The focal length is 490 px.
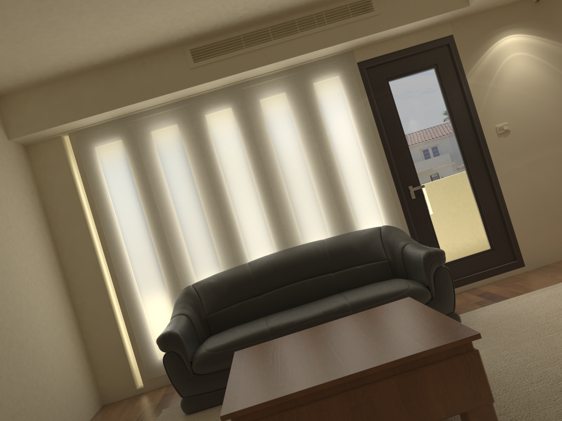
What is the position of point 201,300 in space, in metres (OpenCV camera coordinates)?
(-0.70, 0.80, 4.32)

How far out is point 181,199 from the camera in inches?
185

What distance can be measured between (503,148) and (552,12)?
57.7 inches

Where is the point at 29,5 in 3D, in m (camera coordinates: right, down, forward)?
(-1.62, -1.32, 3.13)

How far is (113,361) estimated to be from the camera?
466 centimetres

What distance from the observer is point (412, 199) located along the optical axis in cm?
482

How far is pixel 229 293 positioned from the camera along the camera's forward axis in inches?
168

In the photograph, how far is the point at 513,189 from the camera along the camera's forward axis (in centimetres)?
484

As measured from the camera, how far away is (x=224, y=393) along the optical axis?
12.0 ft

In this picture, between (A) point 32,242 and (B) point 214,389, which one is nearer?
(B) point 214,389

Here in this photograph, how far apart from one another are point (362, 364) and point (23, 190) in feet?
11.7

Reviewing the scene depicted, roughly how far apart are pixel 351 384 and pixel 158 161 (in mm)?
3208

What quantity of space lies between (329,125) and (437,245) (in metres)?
1.61

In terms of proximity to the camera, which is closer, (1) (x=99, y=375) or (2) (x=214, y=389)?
(2) (x=214, y=389)

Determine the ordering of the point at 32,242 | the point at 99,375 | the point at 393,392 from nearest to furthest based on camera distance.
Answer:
the point at 393,392 < the point at 32,242 < the point at 99,375

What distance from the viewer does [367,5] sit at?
467cm

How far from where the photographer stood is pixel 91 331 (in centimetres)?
466

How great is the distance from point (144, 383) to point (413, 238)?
2.96 m

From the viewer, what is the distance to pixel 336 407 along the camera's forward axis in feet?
6.96

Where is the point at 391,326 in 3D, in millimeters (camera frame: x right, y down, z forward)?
(597, 630, 2628)

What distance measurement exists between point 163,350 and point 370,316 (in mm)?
1627

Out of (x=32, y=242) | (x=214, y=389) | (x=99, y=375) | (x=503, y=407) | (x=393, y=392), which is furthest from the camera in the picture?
(x=99, y=375)

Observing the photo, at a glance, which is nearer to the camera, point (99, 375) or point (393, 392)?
point (393, 392)
